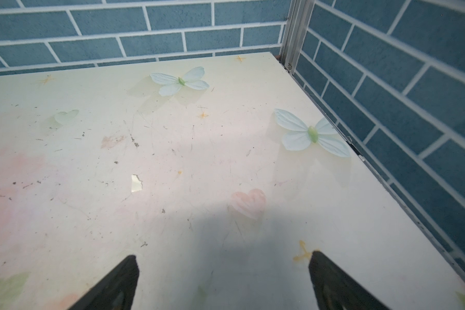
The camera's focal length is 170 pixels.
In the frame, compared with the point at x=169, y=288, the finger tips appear higher.
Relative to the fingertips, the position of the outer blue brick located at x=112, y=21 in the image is higher.
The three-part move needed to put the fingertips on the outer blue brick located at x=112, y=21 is 19.7cm to the left, 15.6cm up and 32.6cm forward.
